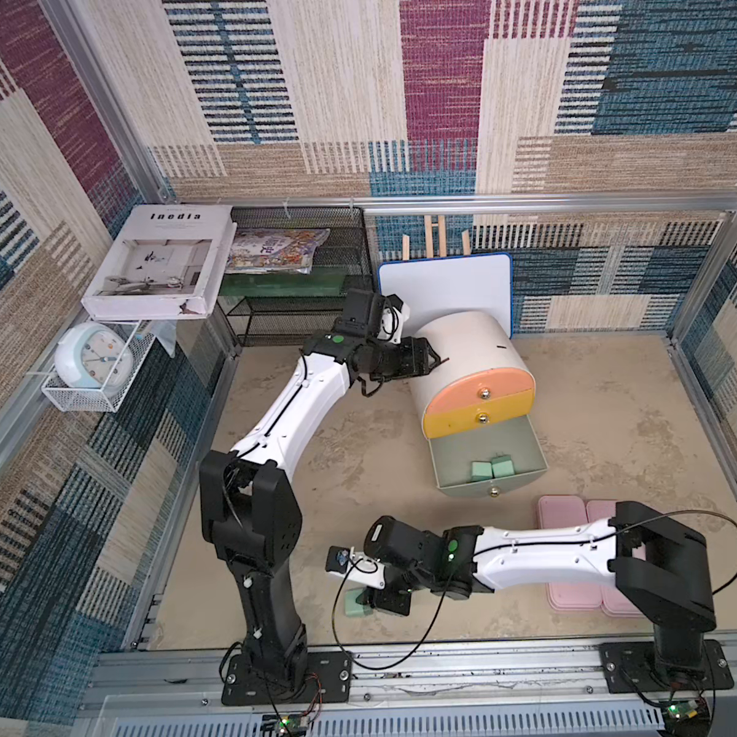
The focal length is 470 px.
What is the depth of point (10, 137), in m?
0.626
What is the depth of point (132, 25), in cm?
72.5
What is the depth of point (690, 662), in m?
0.618
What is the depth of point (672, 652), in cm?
61.8
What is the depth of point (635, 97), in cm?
81.9
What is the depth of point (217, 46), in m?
0.746
